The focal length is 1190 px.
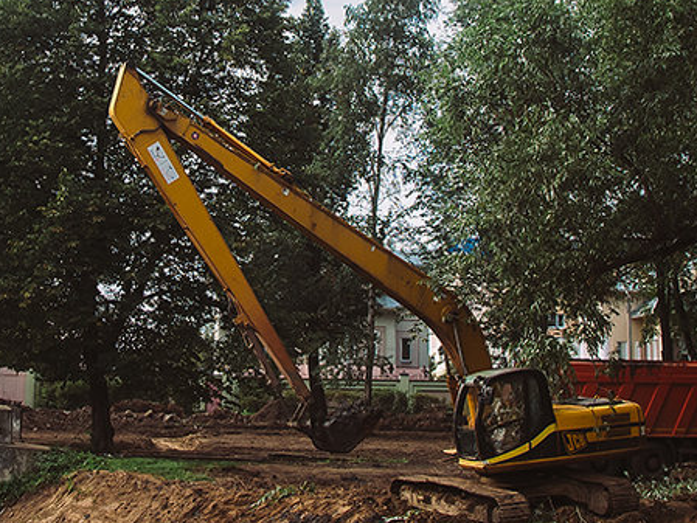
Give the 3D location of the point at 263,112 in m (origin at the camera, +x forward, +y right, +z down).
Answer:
(23.49, -1.71, -2.97)

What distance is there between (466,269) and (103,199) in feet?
26.0

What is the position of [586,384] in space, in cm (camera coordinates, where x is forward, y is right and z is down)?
(2128, 403, 205)

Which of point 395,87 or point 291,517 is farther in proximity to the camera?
point 395,87

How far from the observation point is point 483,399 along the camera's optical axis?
621 inches

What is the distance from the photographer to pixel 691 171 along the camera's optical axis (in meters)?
15.5

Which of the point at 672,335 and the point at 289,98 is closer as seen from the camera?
the point at 289,98

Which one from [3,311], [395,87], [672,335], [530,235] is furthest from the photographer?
[395,87]

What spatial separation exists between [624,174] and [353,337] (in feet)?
67.6

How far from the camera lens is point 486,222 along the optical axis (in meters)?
16.2

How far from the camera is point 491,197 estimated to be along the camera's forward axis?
628 inches

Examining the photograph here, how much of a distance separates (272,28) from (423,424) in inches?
670

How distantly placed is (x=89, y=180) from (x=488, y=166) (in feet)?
31.7

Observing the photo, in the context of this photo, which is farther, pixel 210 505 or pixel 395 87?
pixel 395 87

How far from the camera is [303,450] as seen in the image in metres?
28.3

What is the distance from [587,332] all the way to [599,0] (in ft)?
15.3

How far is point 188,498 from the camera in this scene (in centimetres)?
1825

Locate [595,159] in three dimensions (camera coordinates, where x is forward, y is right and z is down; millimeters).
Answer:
(15184, 3067, -1308)

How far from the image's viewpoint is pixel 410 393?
143 ft

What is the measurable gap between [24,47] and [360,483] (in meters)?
10.8

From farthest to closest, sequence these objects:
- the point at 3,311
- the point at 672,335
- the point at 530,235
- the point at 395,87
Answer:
the point at 395,87 > the point at 672,335 > the point at 3,311 > the point at 530,235

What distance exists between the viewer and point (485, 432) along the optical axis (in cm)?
1580

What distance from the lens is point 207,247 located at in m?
17.6
